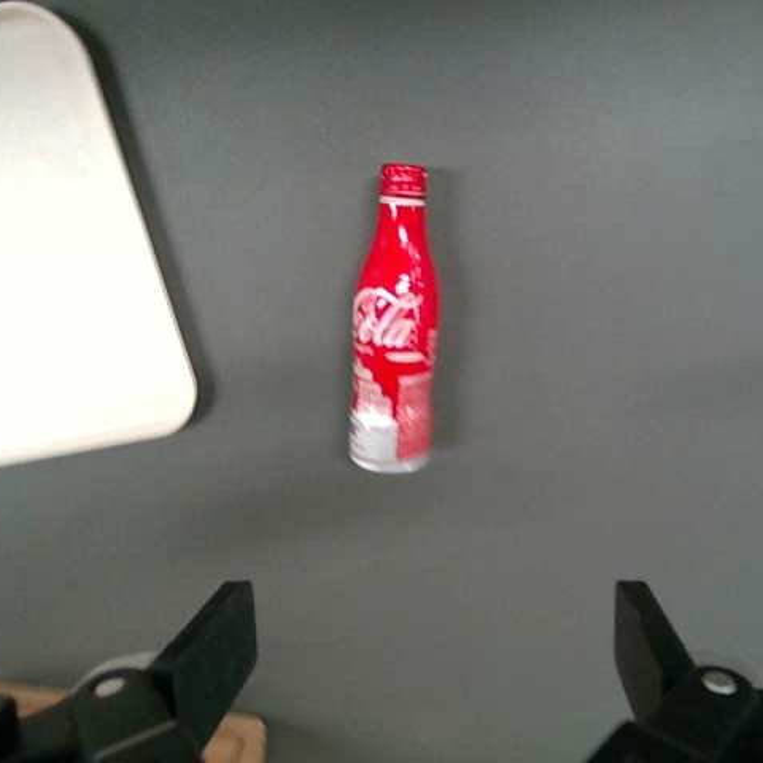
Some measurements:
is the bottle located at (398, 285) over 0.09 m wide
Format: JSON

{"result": false}

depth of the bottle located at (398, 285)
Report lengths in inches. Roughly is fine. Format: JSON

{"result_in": 14}

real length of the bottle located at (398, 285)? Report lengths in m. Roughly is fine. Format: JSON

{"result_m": 0.19}

